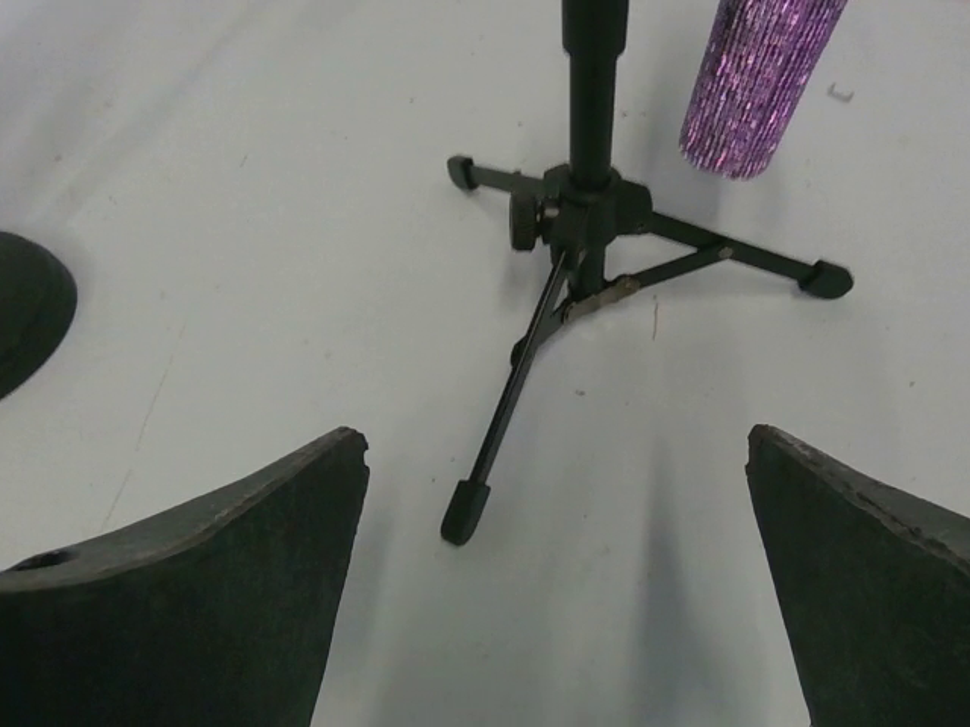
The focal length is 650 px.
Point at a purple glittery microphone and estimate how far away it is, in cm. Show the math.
Location: (757, 78)
Endpoints: (705, 52), (800, 97)
Apparent size = sqrt((800 - 705)^2 + (97 - 52)^2) = 105 px
Actual size: about 3.6 cm
Distance = focal length * actual size / apparent size = 650 * 3.6 / 105 = 22.3 cm
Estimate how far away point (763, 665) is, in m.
0.20
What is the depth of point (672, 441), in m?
0.24
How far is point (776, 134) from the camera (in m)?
0.24
